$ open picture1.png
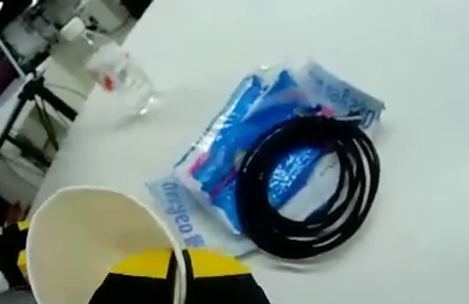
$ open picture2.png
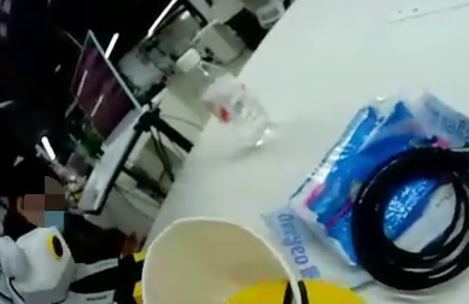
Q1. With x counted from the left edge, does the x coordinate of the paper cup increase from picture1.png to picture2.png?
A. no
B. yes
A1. B. yes

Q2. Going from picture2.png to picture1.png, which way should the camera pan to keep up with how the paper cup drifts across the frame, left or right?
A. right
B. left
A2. B. left

